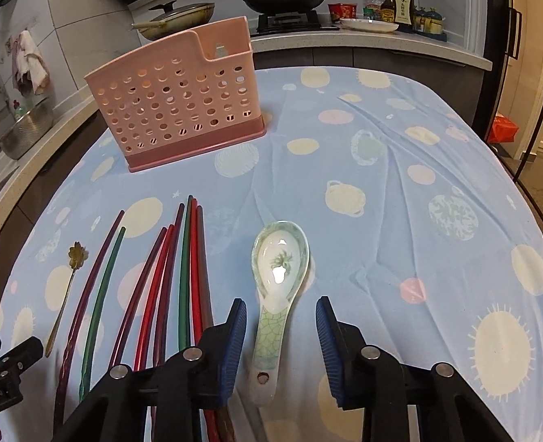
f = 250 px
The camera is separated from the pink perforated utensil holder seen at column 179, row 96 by 23.0 centimetres.
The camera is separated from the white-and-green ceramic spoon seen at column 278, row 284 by 15.2 centimetres.
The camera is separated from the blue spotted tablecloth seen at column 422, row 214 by 17.9 centimetres.
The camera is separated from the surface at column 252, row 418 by 10.5 centimetres.
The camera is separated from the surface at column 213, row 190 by 23.1 centimetres.
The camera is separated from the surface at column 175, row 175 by 26.0 centimetres.
